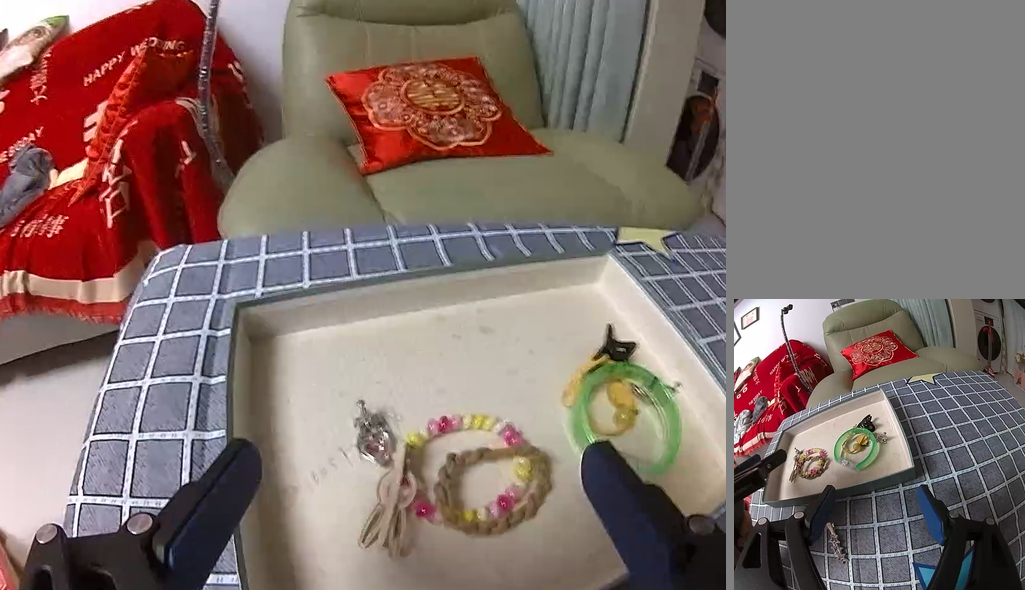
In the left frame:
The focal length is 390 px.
Which lies at the greater depth: the spot at column 105, row 483 or the spot at column 161, row 107? Answer: The spot at column 161, row 107.
What's the camera's distance to the spot at column 686, row 204? Answer: 59.3 cm.
does the camera sit more than 200 cm from the spot at column 351, row 20 Answer: No.
Is the spot at column 328, row 334 in excess of 40 cm from the lens? Answer: No.
From this vantage point, how far off is the spot at column 121, row 407? Answer: 21.5 cm.
What depth would a depth sensor at the camera report for the spot at column 434, row 400? Answer: 21.2 cm.
what's the real distance the spot at column 351, row 20 to the spot at column 686, row 204 Answer: 97.9 cm.
